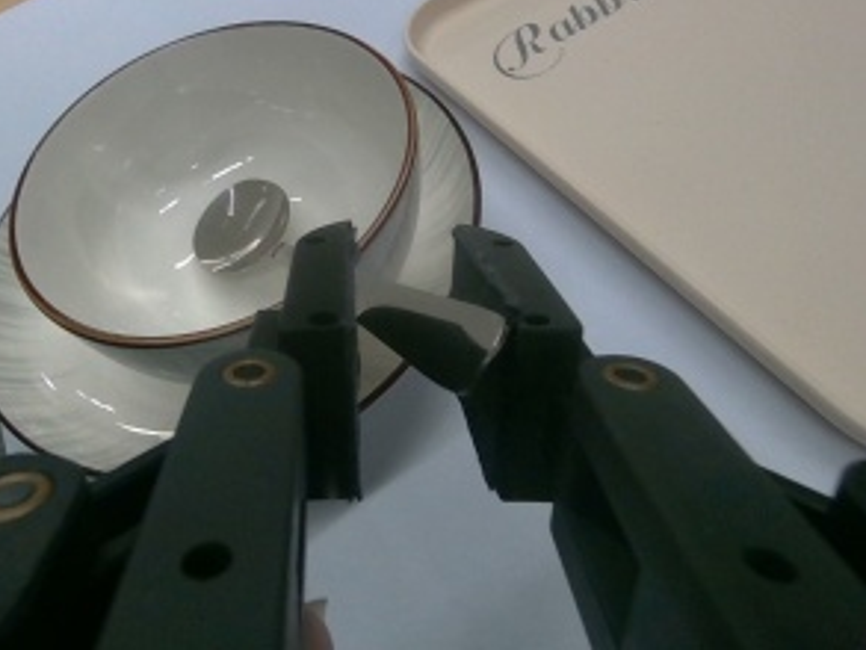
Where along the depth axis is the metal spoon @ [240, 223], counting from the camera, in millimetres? 213 mm
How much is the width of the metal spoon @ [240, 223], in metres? 0.036 m
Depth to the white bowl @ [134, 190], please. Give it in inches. 8.4 in
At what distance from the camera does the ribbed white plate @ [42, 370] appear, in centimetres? 21.0 cm
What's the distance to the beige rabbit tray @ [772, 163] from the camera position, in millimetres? 222 mm
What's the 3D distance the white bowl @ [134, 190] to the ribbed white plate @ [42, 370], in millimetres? 67 mm
